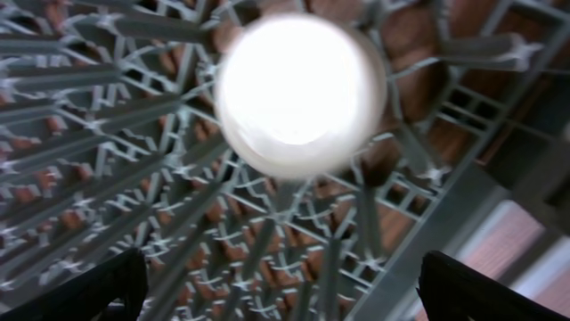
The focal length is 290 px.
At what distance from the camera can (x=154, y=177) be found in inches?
9.67

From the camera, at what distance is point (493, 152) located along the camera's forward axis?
18.9 cm

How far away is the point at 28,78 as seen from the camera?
0.523 feet

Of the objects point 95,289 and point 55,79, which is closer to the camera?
point 95,289

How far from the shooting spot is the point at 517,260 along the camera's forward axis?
5.07 inches

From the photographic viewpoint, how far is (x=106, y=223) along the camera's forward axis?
0.274 metres

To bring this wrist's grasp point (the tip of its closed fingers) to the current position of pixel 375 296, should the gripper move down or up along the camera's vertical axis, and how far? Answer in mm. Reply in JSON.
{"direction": "down", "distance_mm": 77}

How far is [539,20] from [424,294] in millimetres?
183

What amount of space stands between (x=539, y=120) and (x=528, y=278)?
9.2 centimetres

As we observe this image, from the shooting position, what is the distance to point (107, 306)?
0.076m

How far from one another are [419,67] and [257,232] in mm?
167

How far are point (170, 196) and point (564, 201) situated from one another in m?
0.255

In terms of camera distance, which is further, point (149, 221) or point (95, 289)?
point (149, 221)

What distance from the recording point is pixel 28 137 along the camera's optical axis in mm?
256

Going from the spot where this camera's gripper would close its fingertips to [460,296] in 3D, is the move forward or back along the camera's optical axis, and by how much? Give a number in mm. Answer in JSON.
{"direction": "back", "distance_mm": 20}

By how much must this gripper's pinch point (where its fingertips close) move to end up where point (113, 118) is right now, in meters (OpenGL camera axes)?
(-0.095, 0.058, -0.068)

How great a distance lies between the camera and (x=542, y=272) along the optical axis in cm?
12.1

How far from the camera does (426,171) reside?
125 millimetres

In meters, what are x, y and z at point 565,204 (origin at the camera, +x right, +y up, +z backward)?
(0.122, -0.020, -0.124)

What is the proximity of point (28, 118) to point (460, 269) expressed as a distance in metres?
0.306

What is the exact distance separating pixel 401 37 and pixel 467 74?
0.159 feet

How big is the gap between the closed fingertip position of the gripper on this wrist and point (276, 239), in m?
0.151

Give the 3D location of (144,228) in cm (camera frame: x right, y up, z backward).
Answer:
(-12.8, -6.5, -26.8)

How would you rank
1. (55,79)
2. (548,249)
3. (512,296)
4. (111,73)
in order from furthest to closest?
(111,73) > (55,79) > (548,249) > (512,296)

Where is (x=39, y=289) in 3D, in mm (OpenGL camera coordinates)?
(-262, -140, -309)

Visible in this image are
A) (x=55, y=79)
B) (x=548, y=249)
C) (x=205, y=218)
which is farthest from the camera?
(x=205, y=218)

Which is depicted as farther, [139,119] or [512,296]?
[139,119]
